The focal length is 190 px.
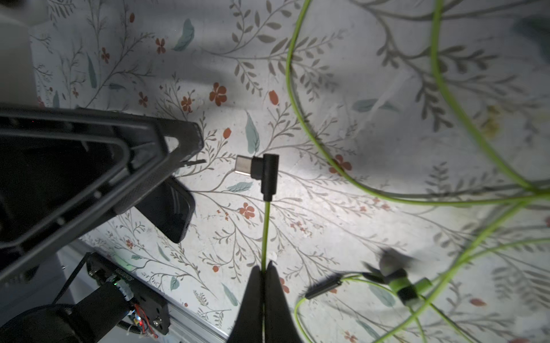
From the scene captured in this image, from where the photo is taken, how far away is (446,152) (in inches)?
4.09

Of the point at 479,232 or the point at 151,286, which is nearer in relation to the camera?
the point at 479,232

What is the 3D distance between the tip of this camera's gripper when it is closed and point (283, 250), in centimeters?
7.7

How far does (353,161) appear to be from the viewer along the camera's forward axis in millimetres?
125

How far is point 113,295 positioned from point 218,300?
0.658ft

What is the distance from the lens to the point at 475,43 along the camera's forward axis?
8.9 cm

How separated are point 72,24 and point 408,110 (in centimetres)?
32.5

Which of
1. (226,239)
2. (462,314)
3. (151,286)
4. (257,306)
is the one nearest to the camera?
(257,306)

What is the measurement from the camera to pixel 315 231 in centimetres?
15.1

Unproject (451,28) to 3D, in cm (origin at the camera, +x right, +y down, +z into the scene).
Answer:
(8.8, -6.2, 9.1)

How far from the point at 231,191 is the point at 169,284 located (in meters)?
0.194

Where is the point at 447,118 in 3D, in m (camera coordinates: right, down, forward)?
(0.094, -0.024, 0.100)

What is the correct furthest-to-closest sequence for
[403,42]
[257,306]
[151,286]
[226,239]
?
[151,286] > [226,239] > [403,42] > [257,306]

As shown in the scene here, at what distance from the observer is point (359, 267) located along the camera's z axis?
0.143 m

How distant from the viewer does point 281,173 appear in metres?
0.150

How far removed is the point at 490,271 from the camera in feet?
0.360

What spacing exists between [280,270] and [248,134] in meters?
0.118

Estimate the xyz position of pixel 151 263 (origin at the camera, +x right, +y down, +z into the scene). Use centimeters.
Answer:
(-16.3, 12.6, 27.5)

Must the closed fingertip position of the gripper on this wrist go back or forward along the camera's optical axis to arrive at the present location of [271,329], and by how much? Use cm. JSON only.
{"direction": "back", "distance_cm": 3.7}

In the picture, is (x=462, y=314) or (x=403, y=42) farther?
(x=462, y=314)

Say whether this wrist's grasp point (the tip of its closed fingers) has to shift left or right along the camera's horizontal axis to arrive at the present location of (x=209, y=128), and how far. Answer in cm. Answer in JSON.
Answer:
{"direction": "left", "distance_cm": 5.0}

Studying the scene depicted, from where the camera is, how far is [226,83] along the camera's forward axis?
0.149m

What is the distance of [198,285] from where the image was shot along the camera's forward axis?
9.46 inches

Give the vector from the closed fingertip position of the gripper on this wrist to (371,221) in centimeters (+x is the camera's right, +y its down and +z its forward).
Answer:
(7.1, -1.7, 3.5)

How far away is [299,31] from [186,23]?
9.2 centimetres

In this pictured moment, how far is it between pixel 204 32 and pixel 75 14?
0.171 m
